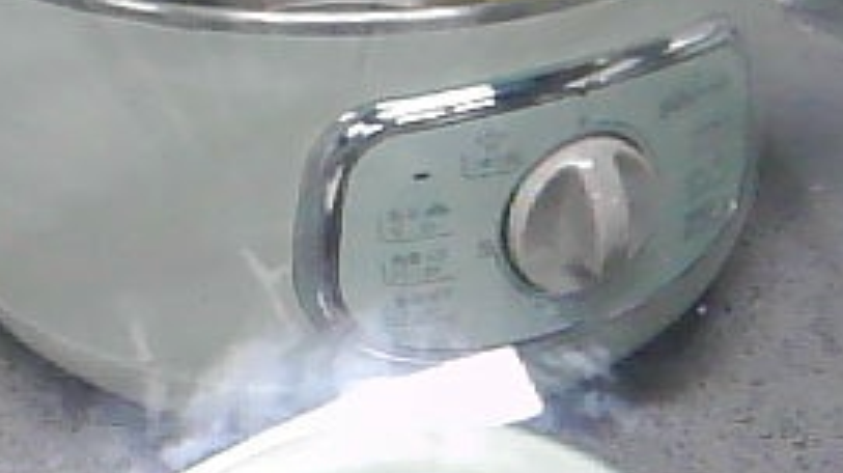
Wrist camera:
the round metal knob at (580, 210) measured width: 4 centimeters
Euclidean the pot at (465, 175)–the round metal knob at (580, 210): 3 centimeters
